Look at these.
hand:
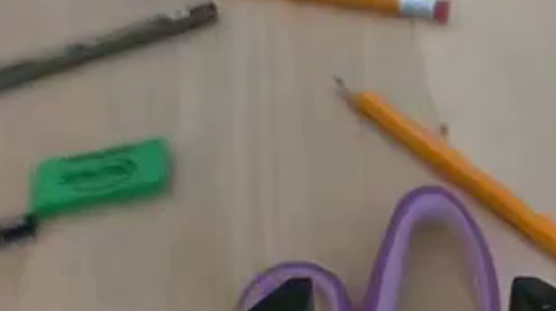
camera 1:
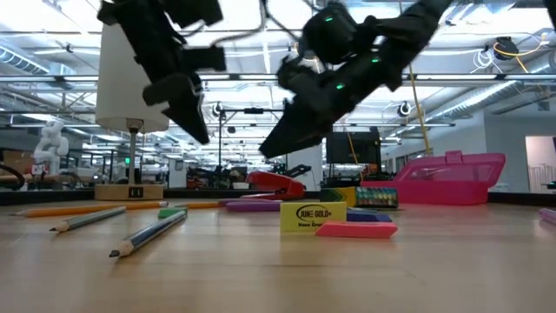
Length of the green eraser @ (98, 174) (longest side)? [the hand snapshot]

About 4.9 centimetres.

